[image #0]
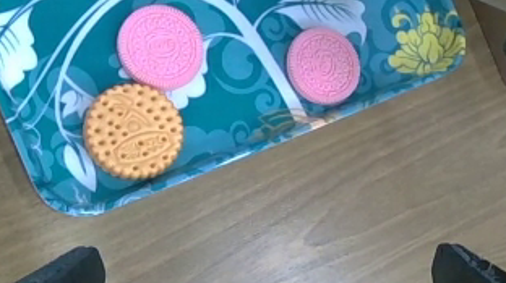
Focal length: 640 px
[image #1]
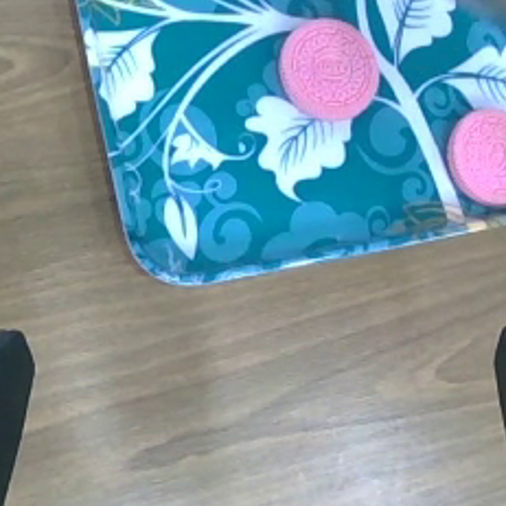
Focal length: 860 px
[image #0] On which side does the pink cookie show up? left
